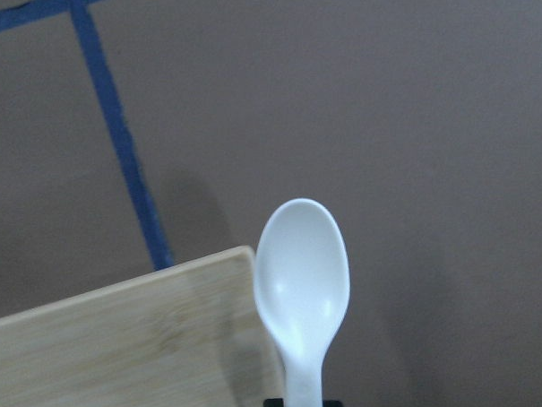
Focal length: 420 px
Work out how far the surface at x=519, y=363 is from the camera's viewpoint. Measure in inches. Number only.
8.5
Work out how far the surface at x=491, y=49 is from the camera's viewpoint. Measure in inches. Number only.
8.7
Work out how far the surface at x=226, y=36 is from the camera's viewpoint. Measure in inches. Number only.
8.3
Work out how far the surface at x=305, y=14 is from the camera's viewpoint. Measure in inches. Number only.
8.4
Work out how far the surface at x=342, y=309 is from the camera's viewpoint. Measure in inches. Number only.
6.2
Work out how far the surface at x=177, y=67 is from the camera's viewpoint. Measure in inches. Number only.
8.2
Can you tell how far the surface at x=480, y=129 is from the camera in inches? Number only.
8.6
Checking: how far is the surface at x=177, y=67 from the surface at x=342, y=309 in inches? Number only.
5.5
